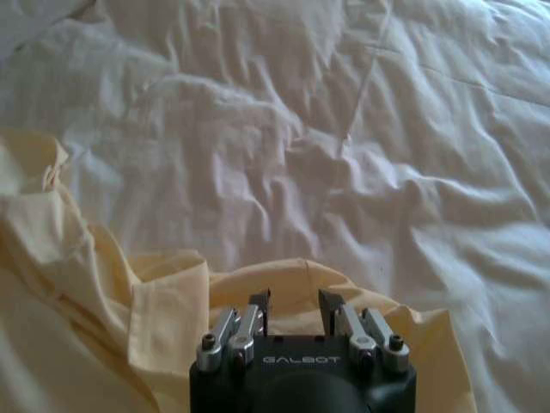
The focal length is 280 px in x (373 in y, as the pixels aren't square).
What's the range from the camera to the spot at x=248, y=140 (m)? I'd estimate 0.441 m.
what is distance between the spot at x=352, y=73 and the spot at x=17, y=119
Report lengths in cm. Approximately 58.9 cm.
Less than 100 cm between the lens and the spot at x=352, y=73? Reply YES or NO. YES
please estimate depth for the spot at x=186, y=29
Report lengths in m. About 0.597 m from the camera.
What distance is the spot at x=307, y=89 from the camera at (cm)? About 51.0 cm.
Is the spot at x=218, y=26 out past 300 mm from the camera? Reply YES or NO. YES
